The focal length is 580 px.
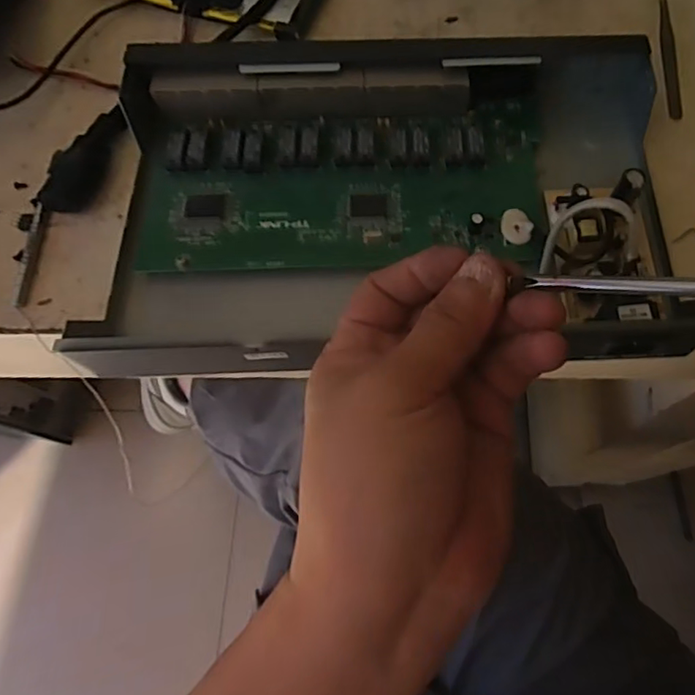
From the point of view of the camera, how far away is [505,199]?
0.301 metres

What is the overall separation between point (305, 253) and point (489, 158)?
117mm

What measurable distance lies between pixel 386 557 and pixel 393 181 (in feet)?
0.677

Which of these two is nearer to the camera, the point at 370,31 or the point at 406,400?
the point at 406,400

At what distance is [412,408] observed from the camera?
177 mm

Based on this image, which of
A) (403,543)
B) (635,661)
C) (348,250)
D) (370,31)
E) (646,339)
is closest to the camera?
(403,543)

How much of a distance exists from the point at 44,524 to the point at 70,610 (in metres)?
0.136

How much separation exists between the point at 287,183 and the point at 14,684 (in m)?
0.994

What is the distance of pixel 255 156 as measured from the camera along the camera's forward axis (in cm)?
31.9

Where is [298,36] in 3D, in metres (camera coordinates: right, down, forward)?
(-0.031, -0.200, 0.355)

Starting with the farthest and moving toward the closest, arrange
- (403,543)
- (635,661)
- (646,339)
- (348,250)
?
1. (635,661)
2. (348,250)
3. (646,339)
4. (403,543)

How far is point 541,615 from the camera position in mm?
424

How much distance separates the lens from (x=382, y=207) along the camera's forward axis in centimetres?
30.9

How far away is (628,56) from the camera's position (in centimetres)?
29.8

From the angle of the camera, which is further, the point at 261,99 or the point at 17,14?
the point at 17,14

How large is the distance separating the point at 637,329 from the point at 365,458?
0.492 feet

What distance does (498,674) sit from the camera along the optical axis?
16.89 inches

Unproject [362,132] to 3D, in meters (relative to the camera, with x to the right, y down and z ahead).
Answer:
(0.009, -0.122, 0.315)

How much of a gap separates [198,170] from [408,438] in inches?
8.74

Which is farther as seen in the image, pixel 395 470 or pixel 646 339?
pixel 646 339

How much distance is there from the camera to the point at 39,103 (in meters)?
0.361

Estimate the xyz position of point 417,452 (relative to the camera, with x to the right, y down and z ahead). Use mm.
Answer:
(22, 30, 175)

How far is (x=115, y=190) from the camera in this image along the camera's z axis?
338mm
